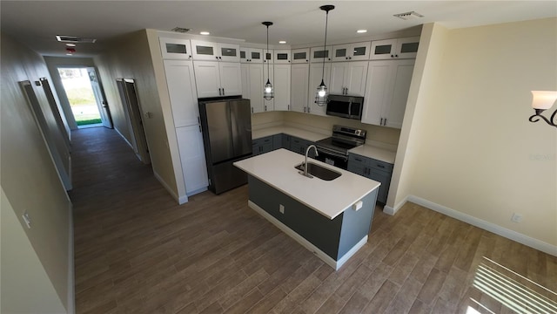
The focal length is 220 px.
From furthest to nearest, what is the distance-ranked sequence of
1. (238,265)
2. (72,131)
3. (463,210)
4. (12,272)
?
(72,131), (463,210), (238,265), (12,272)

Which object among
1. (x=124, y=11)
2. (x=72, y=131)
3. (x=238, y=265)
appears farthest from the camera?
(x=72, y=131)

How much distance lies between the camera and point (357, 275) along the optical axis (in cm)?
252

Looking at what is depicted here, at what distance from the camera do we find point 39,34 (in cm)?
311

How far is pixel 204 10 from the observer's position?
208 cm

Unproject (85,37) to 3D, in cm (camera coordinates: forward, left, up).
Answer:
(337, 296, 184)

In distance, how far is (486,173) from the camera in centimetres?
307

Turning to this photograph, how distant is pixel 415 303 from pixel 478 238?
5.54ft

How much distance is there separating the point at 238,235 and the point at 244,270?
0.63m

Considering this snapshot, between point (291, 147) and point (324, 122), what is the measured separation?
94 centimetres

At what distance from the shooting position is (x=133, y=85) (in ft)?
13.8

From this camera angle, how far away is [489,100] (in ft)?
9.40

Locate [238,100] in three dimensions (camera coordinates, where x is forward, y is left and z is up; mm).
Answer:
(3941, 712, 1009)

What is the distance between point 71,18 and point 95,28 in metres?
0.54

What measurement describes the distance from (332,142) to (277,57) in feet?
7.25

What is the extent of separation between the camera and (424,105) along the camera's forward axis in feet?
10.5

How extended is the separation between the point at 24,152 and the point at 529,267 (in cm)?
573

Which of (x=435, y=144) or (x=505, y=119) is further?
(x=435, y=144)

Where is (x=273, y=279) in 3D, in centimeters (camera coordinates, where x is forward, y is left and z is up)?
(246, 5, -137)

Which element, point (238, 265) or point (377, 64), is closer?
point (238, 265)

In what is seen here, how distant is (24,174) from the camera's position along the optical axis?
6.59 ft

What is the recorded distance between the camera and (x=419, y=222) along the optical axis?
3.38 meters
